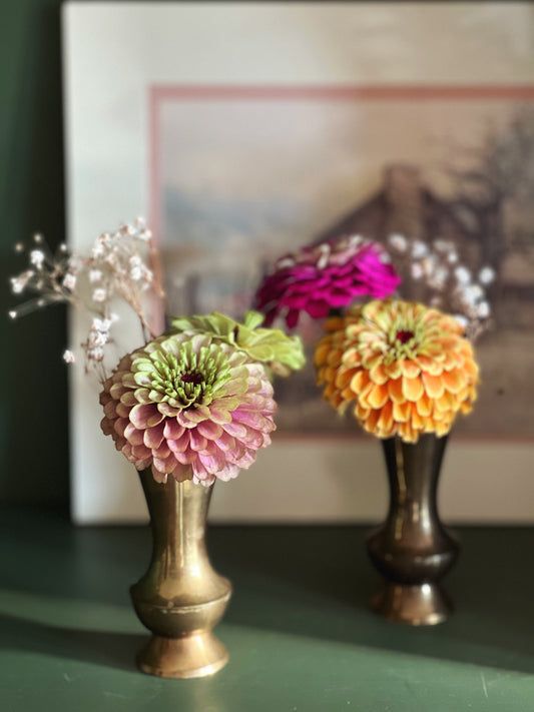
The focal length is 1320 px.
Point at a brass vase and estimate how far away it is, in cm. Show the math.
Pixel: (180, 584)
Edge pixels: (172, 478), (184, 676)
Apparent size = √((184 − 172)² + (676 − 478)²) = 198 px
True size ≈ 8.7 cm
Distance = focal length × true size / apparent size = 1320 × 8.7 / 198 = 58.0 cm
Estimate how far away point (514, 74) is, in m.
0.738
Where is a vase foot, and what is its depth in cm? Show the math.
Pixel: (182, 656)
Edge pixels: (136, 659), (227, 653)
Apparent size = √((227 − 136)² + (659 − 653)²) = 91 px
True size ≈ 4.1 cm
Distance = focal length × true size / apparent size = 1320 × 4.1 / 91 = 59.5 cm
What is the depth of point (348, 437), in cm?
75.8
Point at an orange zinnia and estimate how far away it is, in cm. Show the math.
Pixel: (398, 368)
Edge pixels: (318, 343), (476, 394)
Apparent size = √((476 − 318)² + (394 − 343)²) = 166 px
True size ≈ 7.6 cm
Distance = focal length × true size / apparent size = 1320 × 7.6 / 166 = 60.4 cm
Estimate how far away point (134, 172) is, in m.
0.742
